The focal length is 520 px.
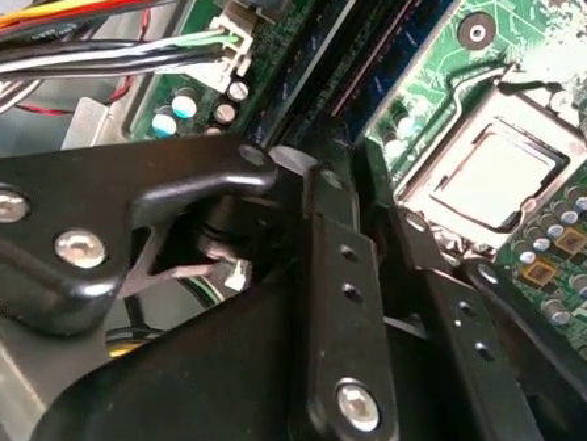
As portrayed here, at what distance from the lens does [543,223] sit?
196 millimetres

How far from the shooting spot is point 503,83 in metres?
0.17

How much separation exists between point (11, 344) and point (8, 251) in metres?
0.01

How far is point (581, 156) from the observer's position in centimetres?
17.8

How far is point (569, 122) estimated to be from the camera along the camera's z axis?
6.79 inches

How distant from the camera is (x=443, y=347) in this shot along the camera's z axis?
0.09 meters

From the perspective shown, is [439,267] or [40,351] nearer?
[40,351]

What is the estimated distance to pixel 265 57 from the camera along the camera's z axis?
0.514 feet

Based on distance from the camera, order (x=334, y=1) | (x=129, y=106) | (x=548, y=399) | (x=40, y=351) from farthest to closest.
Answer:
(x=129, y=106), (x=334, y=1), (x=548, y=399), (x=40, y=351)

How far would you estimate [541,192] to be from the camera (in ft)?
0.61

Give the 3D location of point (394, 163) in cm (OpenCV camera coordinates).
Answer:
(3.6, -2.0, 18.4)

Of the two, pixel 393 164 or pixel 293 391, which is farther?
pixel 393 164

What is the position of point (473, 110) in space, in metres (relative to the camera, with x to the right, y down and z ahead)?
(0.060, -0.037, 0.170)

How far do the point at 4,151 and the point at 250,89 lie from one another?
106 millimetres

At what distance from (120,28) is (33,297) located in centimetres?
12.7

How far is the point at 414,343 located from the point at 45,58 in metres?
0.10

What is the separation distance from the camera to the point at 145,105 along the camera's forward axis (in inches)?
6.87

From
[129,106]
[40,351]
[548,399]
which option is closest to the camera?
[40,351]

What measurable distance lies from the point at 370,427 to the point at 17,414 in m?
0.04

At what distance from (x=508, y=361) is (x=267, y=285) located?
0.141 feet

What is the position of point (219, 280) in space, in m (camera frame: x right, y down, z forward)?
(-0.028, 0.023, 0.205)

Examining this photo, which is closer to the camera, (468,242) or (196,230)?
(196,230)

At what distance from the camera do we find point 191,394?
0.07 metres
